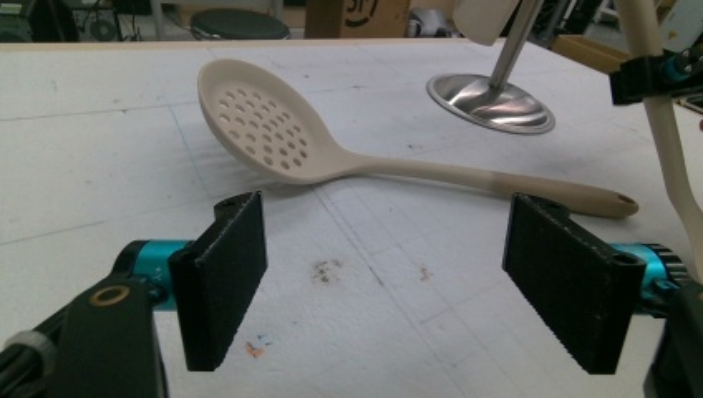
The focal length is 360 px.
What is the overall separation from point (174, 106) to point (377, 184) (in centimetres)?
18.2

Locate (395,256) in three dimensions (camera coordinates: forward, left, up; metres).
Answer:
(0.210, -0.025, -0.033)

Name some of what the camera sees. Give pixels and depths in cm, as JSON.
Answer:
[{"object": "skimmer", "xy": [266, 131], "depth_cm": 24.0}]

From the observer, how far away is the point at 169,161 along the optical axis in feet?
0.80

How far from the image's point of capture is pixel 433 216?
0.799 ft

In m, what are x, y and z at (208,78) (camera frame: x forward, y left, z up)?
(0.220, 0.088, 0.074)

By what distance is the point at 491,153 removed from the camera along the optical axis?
0.33 metres

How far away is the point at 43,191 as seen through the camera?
20.4cm

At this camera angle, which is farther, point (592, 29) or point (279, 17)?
point (592, 29)

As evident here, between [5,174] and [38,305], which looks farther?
[5,174]

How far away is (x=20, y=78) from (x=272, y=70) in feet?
0.69

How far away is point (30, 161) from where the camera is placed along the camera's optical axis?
0.726ft

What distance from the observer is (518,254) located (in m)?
0.10

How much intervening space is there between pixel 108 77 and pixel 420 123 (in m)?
0.29

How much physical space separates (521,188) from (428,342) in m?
0.15

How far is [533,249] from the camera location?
92 millimetres

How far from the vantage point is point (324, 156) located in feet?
0.87

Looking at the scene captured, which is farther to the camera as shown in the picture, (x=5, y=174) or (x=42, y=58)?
(x=42, y=58)
